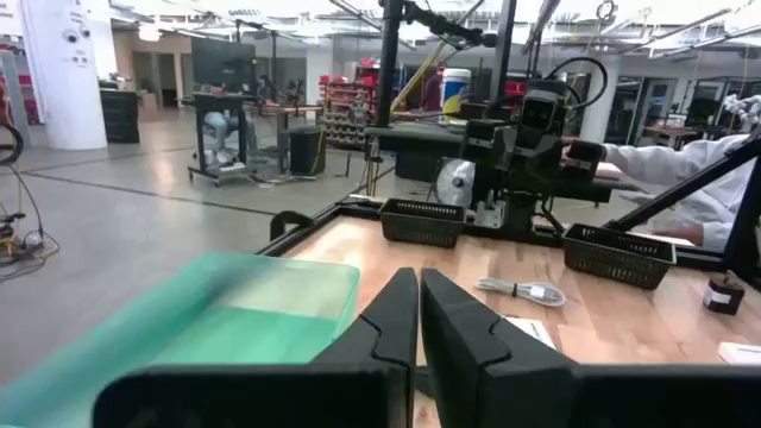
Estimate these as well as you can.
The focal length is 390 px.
Prompt: How far to the side of the end effector does the small black perforated basket at 620,256 lie?
Response: right 27 cm

Prompt: Advance the TCP 40 cm along its approach direction: would it remain short of the small black perforated basket at 620,256? Return a boolean.
Response: false

Prompt: fingers to the teal bin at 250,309 how far
Response: 30 cm

